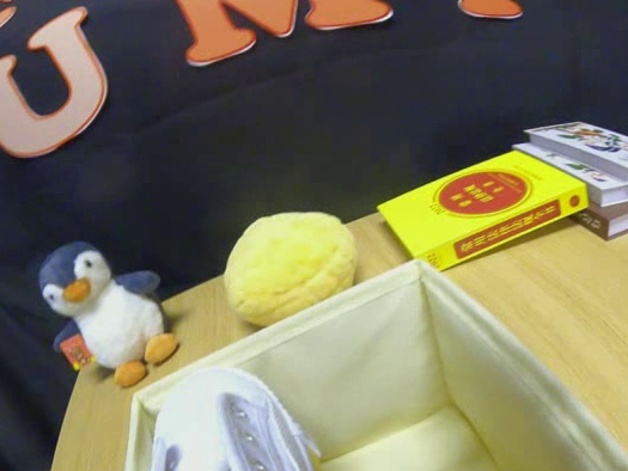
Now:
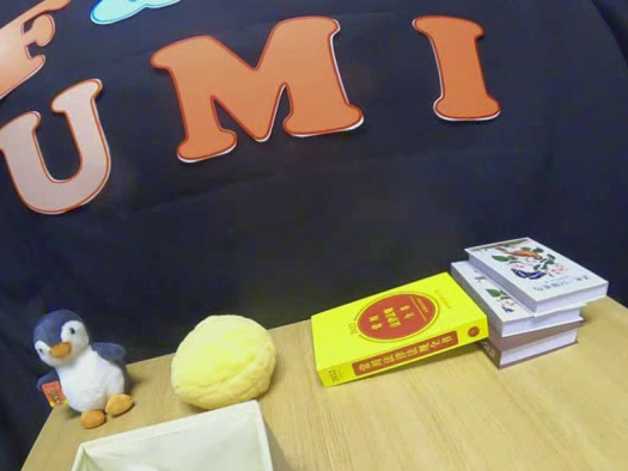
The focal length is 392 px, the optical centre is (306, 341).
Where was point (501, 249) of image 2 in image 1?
[562, 130]
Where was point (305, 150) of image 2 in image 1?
[333, 43]
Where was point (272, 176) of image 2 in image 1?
[298, 71]
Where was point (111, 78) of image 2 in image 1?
[97, 4]
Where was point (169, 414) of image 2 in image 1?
[232, 345]
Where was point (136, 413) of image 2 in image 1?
[187, 352]
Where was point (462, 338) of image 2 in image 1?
[564, 209]
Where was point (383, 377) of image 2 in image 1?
[487, 257]
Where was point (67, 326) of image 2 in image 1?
[81, 260]
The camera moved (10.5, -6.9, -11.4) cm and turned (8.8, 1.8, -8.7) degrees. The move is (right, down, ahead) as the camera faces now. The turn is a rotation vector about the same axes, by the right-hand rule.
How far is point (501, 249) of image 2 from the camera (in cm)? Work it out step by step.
Same point in image 1: (562, 130)
Lens distortion: too large to triangulate
Depth by eye ≈ 67.0 cm
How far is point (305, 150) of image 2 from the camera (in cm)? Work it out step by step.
Same point in image 1: (333, 43)
Lens distortion: too large to triangulate
Depth by eye ≈ 63.7 cm
